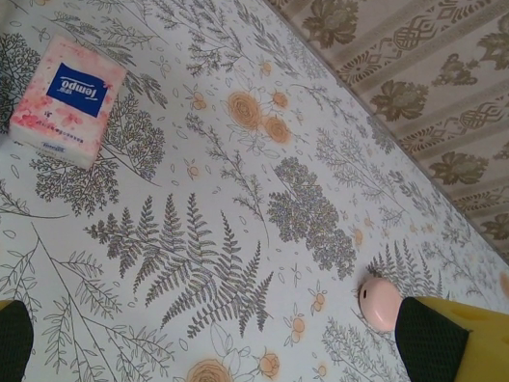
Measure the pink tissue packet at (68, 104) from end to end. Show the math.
Physical span: about 7.6 cm
Edges: (46, 153), (93, 52)
Span in the image = sqrt((93 - 46)^2 + (153 - 52)^2) = 111 px
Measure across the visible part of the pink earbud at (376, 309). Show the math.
Physical span: about 4.6 cm
Edges: (372, 326), (385, 280)
Span in the image = sqrt((385 - 372)^2 + (326 - 280)^2) = 48 px
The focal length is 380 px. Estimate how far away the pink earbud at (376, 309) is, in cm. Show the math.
Distance from the camera = focal length * physical span / span in the image = 380 * 4.6 / 48 = 36.4 cm
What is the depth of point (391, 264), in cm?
41.2
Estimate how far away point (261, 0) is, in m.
0.44
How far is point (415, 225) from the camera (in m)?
0.46
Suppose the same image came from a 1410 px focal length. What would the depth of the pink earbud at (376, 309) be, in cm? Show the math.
Distance from the camera = focal length * physical span / span in the image = 1410 * 4.6 / 48 = 135.1 cm
